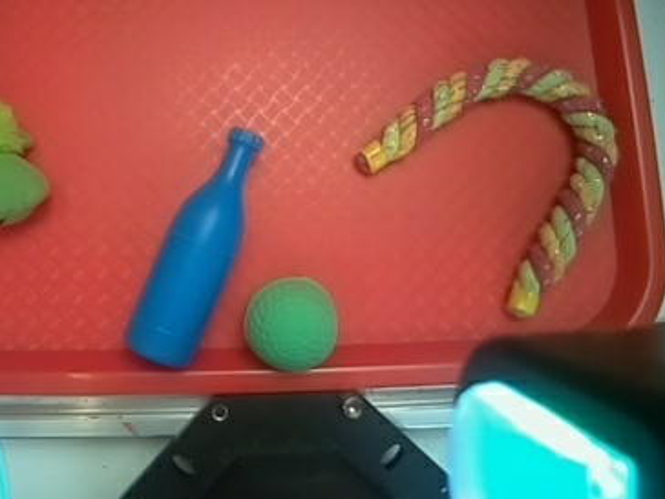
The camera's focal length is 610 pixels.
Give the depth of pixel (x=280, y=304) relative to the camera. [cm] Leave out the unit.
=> 26.5
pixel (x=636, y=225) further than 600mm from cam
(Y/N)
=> N
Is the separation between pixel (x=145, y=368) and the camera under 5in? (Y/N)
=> N
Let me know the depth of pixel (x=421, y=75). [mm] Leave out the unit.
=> 312
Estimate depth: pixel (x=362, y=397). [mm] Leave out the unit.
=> 283
